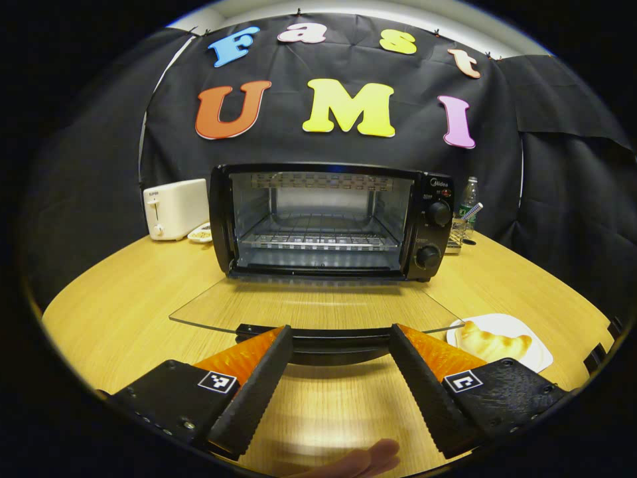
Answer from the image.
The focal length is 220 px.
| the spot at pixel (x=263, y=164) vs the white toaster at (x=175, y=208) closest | The spot at pixel (x=263, y=164) |
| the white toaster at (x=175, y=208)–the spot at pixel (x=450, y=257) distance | 64.1 centimetres |
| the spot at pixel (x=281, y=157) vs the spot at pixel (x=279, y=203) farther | The spot at pixel (x=281, y=157) |
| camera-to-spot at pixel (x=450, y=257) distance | 38.2 centimetres |
